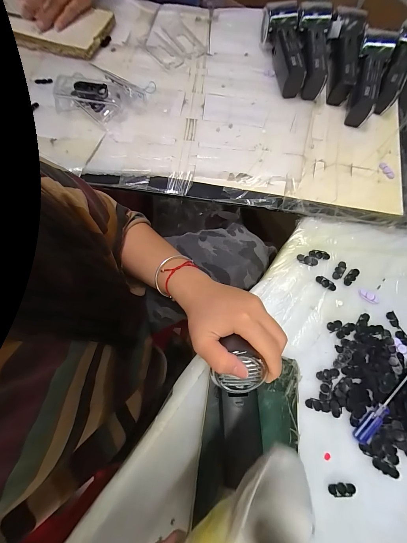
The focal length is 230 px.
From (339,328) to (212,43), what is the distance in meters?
0.542

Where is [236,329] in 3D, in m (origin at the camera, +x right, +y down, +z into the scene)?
(0.030, 0.053, 0.210)

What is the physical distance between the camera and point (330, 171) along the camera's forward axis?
1.209 ft

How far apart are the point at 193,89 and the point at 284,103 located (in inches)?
6.26

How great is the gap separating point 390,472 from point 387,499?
0.086 feet

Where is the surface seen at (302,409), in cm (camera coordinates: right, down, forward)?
(12.3, 17.1, 28.3)

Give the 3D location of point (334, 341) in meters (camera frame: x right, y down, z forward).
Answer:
(0.175, 0.094, 0.305)

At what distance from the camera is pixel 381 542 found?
248 mm

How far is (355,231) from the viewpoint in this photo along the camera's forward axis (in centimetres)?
34.4

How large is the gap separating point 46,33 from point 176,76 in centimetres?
26.6

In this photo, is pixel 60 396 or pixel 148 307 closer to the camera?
pixel 60 396

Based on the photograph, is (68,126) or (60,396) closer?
(60,396)

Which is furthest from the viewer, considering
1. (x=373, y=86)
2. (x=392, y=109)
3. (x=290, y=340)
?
(x=392, y=109)

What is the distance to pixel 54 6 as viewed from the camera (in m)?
0.397

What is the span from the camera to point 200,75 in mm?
405

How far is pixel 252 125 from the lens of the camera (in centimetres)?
37.8

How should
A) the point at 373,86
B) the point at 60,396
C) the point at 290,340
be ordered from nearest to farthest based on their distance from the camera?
the point at 60,396 < the point at 290,340 < the point at 373,86

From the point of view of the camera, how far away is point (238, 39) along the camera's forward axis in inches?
16.44

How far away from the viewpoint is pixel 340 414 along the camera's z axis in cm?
28.0

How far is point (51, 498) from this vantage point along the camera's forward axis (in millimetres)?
252

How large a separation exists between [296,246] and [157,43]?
462 millimetres

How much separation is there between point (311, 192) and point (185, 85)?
286mm

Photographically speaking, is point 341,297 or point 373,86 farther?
point 373,86
